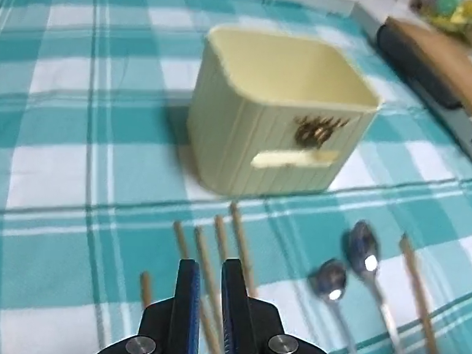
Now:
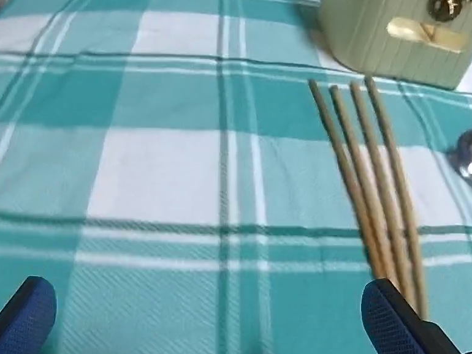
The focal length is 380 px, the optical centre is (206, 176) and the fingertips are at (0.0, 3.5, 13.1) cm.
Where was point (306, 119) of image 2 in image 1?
[170, 272]
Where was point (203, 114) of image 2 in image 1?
[77, 286]
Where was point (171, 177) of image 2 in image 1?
out of view
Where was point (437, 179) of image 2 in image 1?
[295, 312]
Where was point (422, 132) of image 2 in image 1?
[284, 263]
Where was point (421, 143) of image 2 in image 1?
[282, 276]
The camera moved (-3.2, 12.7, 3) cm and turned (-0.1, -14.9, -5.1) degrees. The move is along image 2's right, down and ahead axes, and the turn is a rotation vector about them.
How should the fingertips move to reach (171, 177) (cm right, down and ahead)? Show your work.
Same point in image 1: out of view, so can't triangulate
Depth by eye ≈ 23.5 cm
Right of the camera = (x - centre x) * depth / focal length = (171 - 206) * 23.5 / 380 = -2.2 cm
Down from the camera = (y - centre y) * depth / focal length = (177 - 176) * 23.5 / 380 = 0.1 cm
From the fingertips = (right, down, depth) - fingertips = (-2.2, 0.1, 23.5) - (0.0, 3.5, 13.1) = (-2.2, -3.4, 10.4) cm
Would the fingertips close on that exact spot? no
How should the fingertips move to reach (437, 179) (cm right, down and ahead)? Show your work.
Same point in image 1: (295, 312)
Lens distortion: too large to triangulate
Depth by eye ≈ 25.0 cm
Right of the camera ≈ 17.6 cm
Down from the camera ≈ 0.2 cm
From the fingertips = (right, down, depth) - fingertips = (17.6, 0.2, 25.0) - (0.0, 3.5, 13.1) = (17.6, -3.3, 11.9) cm
Would the fingertips close on that exact spot? no
